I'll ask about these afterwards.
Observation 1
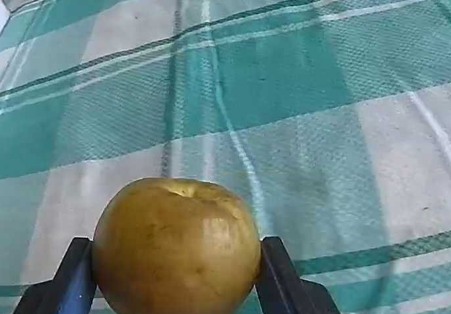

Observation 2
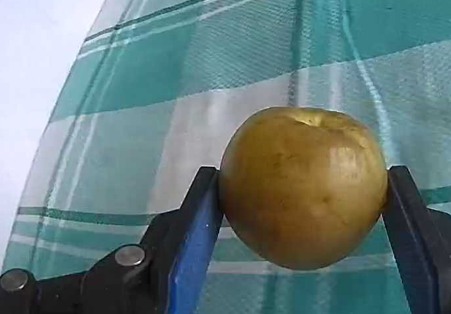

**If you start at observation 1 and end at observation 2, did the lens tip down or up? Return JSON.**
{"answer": "down"}

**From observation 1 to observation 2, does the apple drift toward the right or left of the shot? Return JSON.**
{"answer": "right"}

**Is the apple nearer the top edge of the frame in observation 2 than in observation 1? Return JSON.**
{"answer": "yes"}

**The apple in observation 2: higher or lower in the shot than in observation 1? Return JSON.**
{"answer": "higher"}

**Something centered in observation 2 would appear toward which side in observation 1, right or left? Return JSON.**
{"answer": "left"}

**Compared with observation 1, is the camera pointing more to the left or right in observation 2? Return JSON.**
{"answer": "left"}

